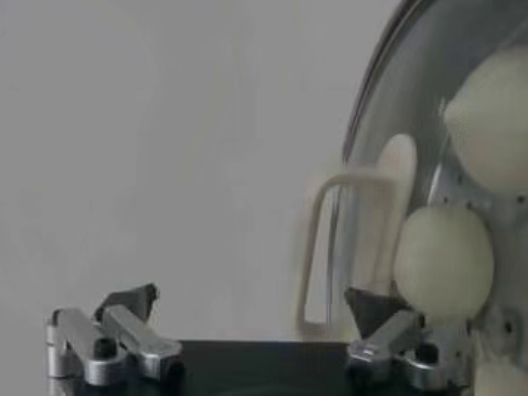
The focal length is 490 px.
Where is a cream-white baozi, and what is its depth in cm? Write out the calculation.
Location: (444, 267)
Opposite edges: (395, 262), (493, 262)
Size in pixels = 493 − 395 = 98 px
True size ≈ 5.8 cm
Distance = focal length × true size ÷ size in pixels = 490 × 5.8 ÷ 98 = 29.0 cm
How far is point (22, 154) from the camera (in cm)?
48.6
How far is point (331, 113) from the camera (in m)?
0.51
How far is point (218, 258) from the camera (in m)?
0.52
